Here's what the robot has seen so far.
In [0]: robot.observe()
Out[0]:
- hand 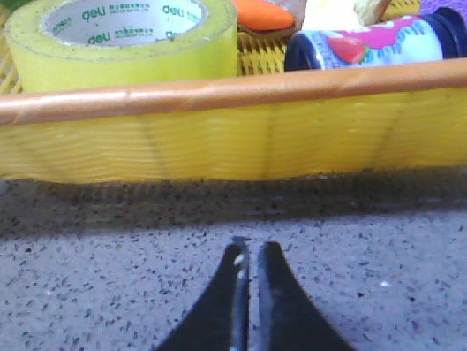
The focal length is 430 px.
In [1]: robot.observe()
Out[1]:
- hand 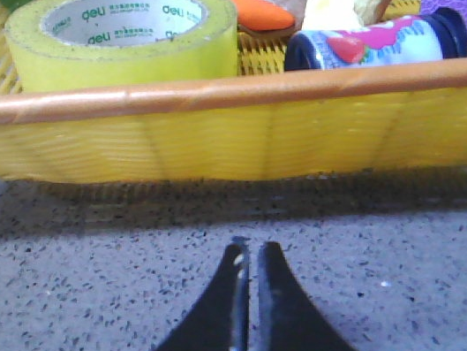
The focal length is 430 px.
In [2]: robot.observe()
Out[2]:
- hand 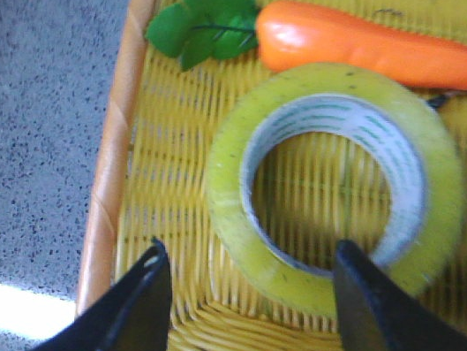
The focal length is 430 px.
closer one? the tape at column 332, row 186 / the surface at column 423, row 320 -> Closer: the surface at column 423, row 320
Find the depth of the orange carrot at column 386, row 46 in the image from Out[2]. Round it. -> The orange carrot at column 386, row 46 in the image from Out[2] sits about 9 inches away.
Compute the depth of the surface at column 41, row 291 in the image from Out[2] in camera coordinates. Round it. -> The camera is 10 inches from the surface at column 41, row 291 in the image from Out[2].
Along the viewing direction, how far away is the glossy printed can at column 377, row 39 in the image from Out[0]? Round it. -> It's 8 inches away.
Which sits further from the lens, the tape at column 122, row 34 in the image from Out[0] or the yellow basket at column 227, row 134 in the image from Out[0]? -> The tape lies farther out.
